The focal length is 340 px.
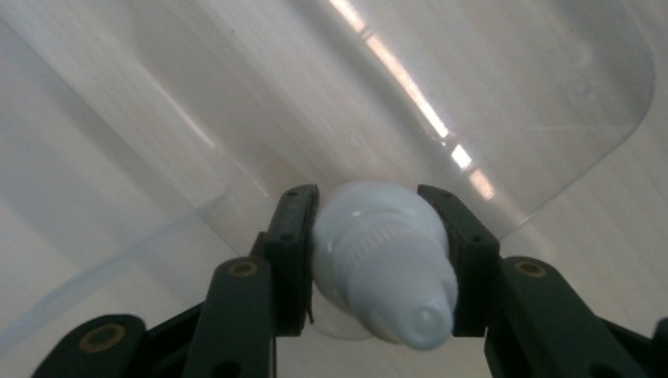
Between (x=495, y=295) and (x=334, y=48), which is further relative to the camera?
(x=334, y=48)

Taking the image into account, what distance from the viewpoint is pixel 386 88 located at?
0.14 metres

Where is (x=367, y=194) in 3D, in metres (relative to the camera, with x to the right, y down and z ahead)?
(0.008, 0.001, 0.084)

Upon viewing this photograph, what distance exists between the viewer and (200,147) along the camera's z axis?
138 mm

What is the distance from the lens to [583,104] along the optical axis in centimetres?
13.8

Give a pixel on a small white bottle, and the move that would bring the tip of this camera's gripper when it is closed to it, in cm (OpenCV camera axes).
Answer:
[383, 263], offset (0.0, 0.7, -4.9)

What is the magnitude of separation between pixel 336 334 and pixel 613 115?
150 mm

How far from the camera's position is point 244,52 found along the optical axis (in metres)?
0.13

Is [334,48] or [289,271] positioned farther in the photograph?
[334,48]

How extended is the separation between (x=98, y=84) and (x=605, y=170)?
210mm

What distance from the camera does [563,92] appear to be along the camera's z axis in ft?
0.45

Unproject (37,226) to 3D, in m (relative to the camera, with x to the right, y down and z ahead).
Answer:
(-0.125, 0.016, 0.144)

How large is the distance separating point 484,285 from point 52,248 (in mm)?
169

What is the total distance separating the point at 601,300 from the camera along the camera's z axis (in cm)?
15.6

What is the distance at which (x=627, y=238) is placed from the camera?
150 millimetres

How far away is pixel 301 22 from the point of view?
12.9 cm

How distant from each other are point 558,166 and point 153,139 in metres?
0.17
